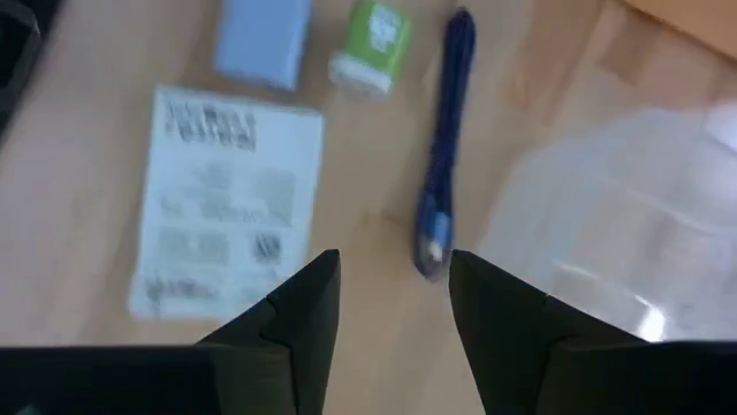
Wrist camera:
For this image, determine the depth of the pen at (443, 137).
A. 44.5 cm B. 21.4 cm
B. 21.4 cm

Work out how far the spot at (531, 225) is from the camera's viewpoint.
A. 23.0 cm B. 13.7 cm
A. 23.0 cm

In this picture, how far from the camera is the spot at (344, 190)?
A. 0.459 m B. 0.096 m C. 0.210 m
C. 0.210 m

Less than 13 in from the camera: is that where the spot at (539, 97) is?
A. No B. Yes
B. Yes

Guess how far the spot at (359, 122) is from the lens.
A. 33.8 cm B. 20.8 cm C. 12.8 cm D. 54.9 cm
B. 20.8 cm

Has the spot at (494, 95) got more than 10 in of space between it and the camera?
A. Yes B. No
B. No

